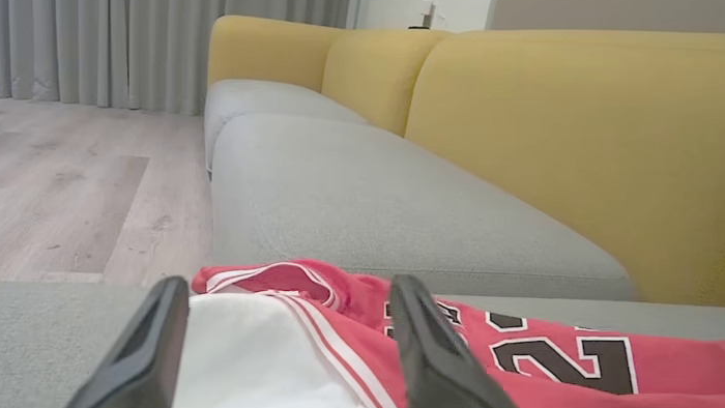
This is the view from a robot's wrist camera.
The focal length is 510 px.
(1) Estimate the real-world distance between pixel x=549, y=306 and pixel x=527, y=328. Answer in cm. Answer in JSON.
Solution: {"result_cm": 17.0}
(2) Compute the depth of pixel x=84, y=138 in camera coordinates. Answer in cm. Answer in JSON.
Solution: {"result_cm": 231.8}
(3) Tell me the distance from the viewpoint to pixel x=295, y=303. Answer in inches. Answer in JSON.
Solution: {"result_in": 11.3}
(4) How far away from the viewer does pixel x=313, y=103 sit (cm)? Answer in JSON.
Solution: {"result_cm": 195.4}
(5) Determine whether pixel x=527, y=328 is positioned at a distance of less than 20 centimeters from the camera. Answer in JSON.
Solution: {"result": false}
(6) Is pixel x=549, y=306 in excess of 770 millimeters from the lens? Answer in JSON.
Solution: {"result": false}
